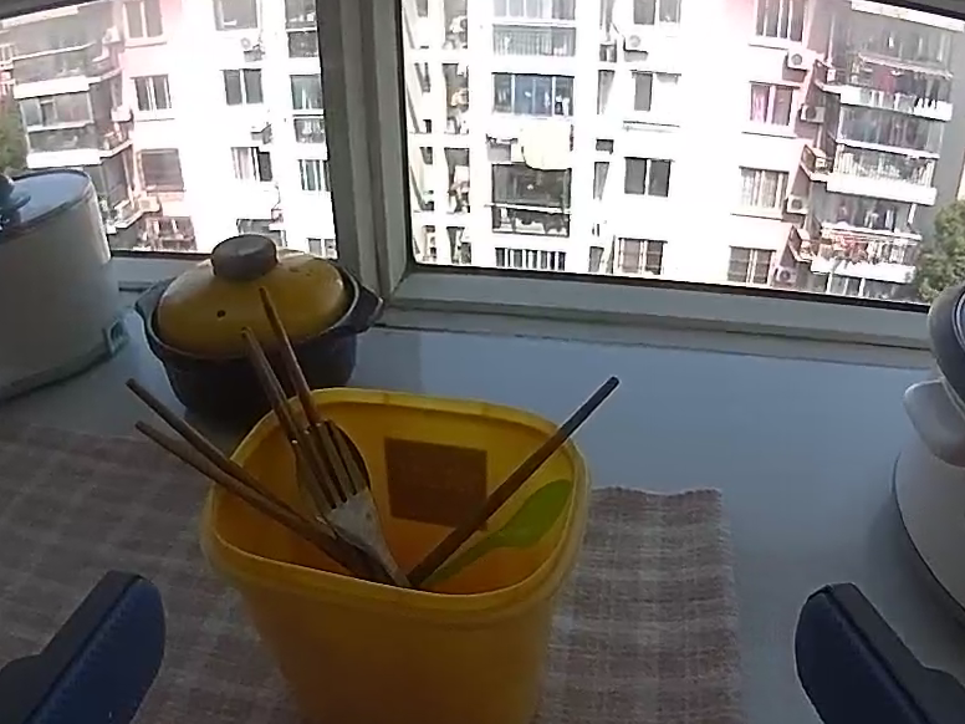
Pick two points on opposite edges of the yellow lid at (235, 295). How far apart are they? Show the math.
Real size ~ 14.4 cm
Endpoints: (155, 311), (342, 274)
Size in pixels = sqrt((342 - 155)**2 + (311 - 274)**2) = 191 px
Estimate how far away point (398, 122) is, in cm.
62.9
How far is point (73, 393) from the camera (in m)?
0.590
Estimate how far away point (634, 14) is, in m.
0.563
